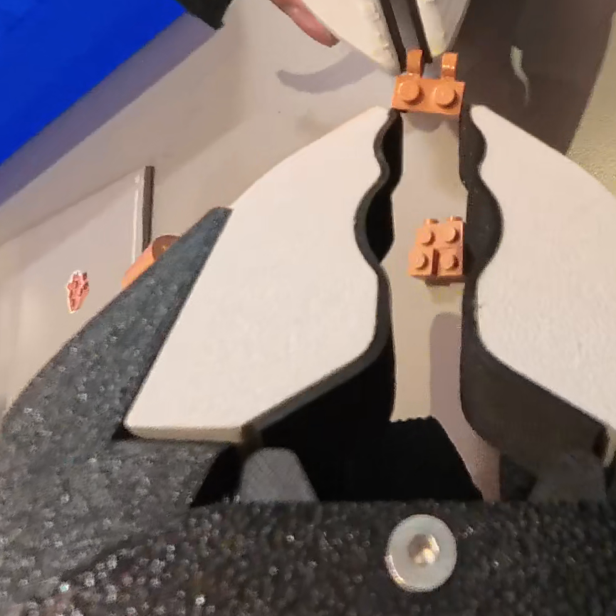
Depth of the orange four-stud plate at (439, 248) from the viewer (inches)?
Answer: Approximately 6.5 in.
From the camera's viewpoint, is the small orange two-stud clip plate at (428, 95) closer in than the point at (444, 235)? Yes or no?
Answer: yes
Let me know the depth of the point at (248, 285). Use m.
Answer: It's 0.085 m away.
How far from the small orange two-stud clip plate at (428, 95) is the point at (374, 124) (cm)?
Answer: Around 1.8 cm.
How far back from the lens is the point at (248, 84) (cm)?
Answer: Approximately 24.5 cm.
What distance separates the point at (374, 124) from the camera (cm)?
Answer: 11.1 cm.
